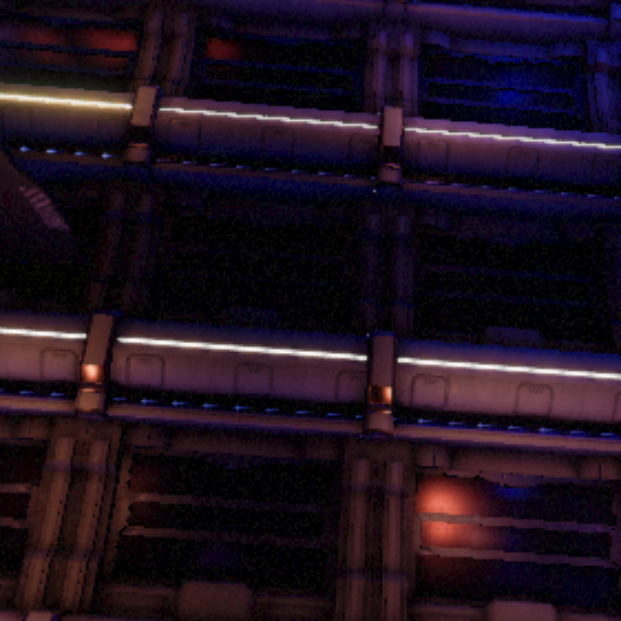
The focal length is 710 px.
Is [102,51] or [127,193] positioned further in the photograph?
[102,51]

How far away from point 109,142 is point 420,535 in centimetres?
935

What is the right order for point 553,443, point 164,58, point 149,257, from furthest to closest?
point 164,58
point 149,257
point 553,443

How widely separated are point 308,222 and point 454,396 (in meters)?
4.65

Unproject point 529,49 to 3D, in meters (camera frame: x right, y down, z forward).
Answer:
(5.11, -6.10, 15.74)

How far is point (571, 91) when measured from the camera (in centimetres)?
1548

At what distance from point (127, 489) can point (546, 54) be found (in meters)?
12.8

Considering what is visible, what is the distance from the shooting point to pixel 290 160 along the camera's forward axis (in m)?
13.8

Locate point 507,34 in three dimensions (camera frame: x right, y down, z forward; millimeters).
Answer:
(4542, -6384, 15557)

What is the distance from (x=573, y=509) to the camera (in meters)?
12.7

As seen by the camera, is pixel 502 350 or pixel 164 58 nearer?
pixel 502 350

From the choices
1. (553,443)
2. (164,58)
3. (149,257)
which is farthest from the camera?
(164,58)

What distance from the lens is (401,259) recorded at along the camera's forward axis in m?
13.7

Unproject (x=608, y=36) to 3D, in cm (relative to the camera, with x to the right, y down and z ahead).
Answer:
(679, -625, 1526)

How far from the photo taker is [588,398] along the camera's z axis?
1207 centimetres

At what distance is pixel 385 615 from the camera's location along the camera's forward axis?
38.0 feet

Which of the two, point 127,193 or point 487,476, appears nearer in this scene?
point 487,476

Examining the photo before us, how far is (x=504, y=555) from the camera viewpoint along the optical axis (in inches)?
488

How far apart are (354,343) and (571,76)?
865cm

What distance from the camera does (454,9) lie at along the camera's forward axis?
1509 centimetres

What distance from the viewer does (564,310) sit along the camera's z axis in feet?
45.6

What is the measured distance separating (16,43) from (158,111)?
15.0ft

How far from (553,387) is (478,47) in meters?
8.27
